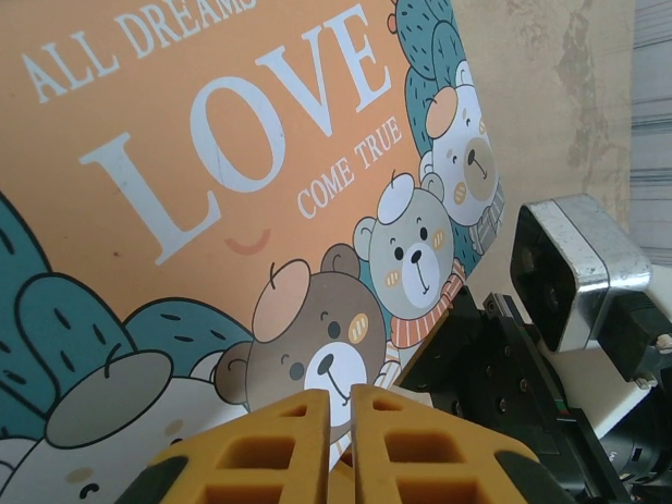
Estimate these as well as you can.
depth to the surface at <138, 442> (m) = 0.080
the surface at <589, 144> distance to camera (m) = 0.449
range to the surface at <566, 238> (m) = 0.131
